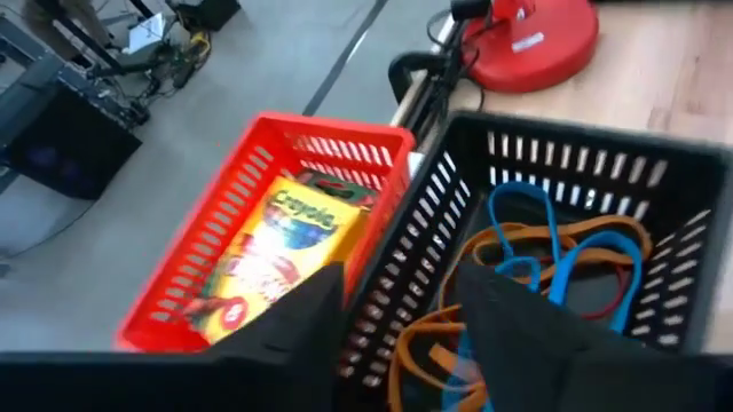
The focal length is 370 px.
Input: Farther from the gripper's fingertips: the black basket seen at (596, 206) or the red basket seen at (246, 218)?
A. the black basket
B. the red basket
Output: B
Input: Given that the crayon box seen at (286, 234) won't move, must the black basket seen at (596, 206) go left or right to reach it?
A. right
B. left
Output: B
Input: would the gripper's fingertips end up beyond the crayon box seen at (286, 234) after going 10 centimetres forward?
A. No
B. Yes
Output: B
